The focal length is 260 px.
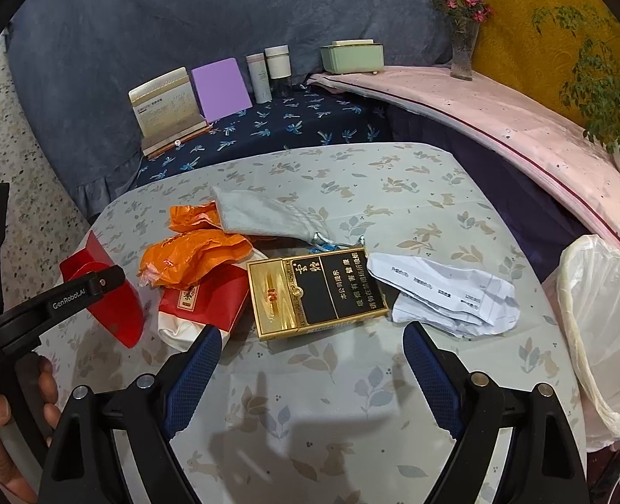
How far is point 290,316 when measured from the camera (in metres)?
0.16

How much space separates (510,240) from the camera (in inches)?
8.31

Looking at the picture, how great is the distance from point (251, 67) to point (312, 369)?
0.92m

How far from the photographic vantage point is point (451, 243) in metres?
0.22

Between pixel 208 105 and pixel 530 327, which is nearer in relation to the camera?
pixel 530 327

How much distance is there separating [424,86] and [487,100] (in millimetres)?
186

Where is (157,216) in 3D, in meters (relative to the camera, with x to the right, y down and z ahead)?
(-0.226, -0.054, 0.336)

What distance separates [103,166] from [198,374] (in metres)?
0.91

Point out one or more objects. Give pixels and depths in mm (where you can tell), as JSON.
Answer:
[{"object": "white-lined trash bin", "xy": [596, 338]}, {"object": "gold-and-black cigarette carton", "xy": [316, 296], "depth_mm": 175}, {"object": "red-and-white pack", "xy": [203, 308], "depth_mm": 176}, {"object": "green box", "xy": [354, 56], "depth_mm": 648}, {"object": "table", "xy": [312, 438], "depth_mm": 132}, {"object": "grey cloth pouch", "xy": [266, 215], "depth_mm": 199}]

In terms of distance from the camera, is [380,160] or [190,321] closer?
[190,321]

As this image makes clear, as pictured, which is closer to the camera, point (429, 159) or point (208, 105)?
point (429, 159)

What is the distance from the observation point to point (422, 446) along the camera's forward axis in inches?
4.52

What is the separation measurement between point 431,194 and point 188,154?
1.829 feet

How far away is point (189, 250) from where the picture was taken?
0.16 metres

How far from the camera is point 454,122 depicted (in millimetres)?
382

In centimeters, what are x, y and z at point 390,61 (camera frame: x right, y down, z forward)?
(32.9, -79.3, 82.4)

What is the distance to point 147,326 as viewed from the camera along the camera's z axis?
20.4cm

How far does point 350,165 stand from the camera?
13.28 inches
